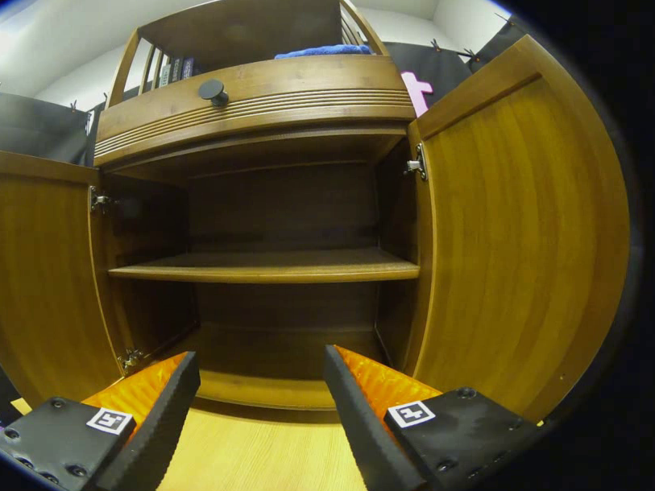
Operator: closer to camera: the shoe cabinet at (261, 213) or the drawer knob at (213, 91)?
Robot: The drawer knob.
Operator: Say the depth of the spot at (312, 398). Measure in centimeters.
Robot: 42.9 cm.
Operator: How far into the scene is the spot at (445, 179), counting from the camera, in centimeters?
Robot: 26.6 cm.
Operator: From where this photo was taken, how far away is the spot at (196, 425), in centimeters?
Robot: 37.1 cm.
